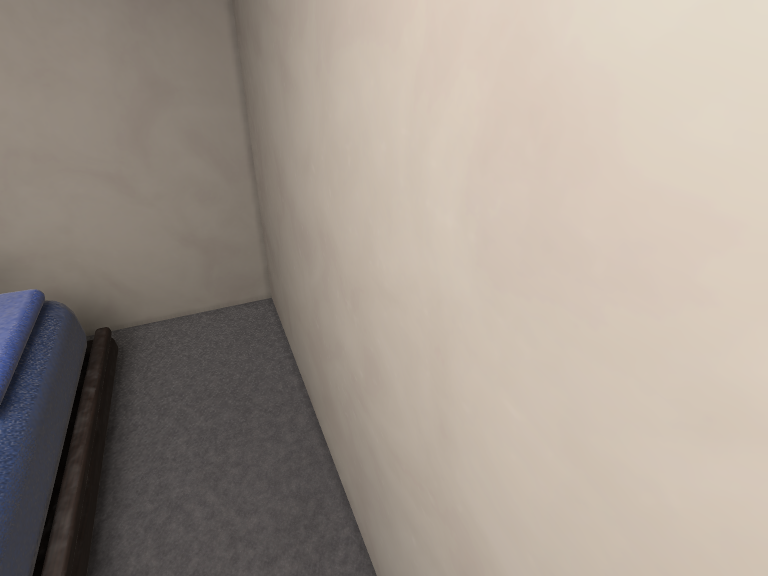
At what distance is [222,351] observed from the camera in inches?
86.65

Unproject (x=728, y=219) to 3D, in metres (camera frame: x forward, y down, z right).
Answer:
(0.221, -0.045, 0.224)

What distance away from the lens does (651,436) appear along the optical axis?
293 mm

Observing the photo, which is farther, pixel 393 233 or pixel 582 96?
pixel 393 233

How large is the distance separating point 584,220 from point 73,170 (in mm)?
2302

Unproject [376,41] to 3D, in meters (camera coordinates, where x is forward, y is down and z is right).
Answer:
(0.557, -0.403, -0.012)

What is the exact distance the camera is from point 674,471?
282 millimetres

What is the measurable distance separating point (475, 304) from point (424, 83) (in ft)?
1.025

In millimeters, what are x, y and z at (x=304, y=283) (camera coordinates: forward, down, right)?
(1457, -19, -340)

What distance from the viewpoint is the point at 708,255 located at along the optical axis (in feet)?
0.767

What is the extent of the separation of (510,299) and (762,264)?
0.705 feet

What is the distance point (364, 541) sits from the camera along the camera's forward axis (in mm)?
1430

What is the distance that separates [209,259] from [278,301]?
1.737 feet

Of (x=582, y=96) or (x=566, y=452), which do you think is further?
(x=566, y=452)

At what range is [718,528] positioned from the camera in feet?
0.858

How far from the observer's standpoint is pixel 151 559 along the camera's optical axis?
1330 mm

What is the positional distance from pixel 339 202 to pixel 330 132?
0.542 feet

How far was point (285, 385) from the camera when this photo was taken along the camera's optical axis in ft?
6.672

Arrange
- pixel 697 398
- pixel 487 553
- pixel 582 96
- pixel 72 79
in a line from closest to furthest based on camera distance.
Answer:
1. pixel 697 398
2. pixel 582 96
3. pixel 487 553
4. pixel 72 79

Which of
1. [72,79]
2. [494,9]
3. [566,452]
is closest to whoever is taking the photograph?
[494,9]

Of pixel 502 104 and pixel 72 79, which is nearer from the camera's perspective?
pixel 502 104

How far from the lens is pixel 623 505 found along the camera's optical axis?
1.081 feet

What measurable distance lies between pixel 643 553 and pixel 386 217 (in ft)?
1.842
